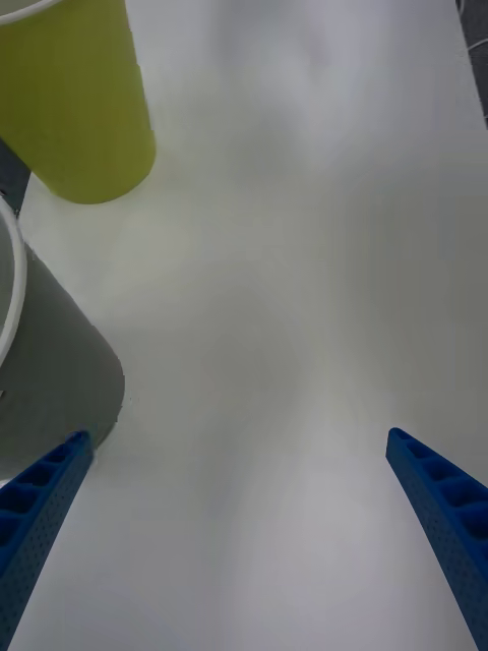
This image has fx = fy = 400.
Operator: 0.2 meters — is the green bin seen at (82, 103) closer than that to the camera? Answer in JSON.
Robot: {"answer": false}
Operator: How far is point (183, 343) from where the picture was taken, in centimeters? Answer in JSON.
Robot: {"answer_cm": 44.1}
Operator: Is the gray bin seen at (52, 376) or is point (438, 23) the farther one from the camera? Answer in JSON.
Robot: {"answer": "point (438, 23)"}
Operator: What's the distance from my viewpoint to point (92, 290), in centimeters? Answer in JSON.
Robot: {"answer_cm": 47.3}
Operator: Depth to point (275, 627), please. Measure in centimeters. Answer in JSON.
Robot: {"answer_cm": 34.0}
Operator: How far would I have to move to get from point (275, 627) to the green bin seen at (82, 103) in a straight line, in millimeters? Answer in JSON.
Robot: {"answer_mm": 509}
